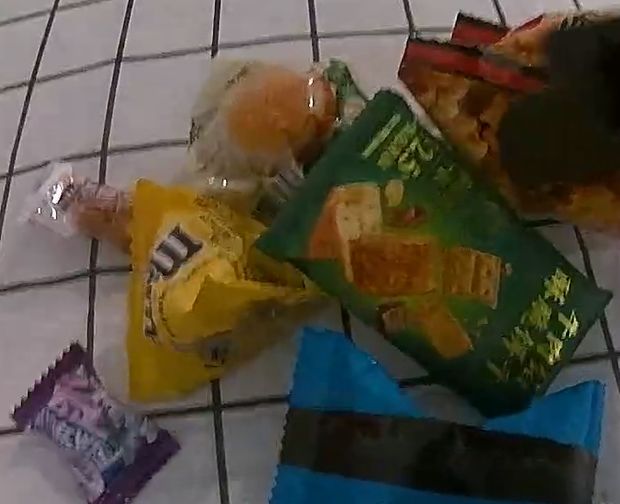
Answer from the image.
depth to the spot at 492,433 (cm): 12.2
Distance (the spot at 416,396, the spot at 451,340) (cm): 2.5
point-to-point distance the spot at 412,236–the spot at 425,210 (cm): 0.7
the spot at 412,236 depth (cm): 15.0
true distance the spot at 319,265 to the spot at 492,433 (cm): 5.4
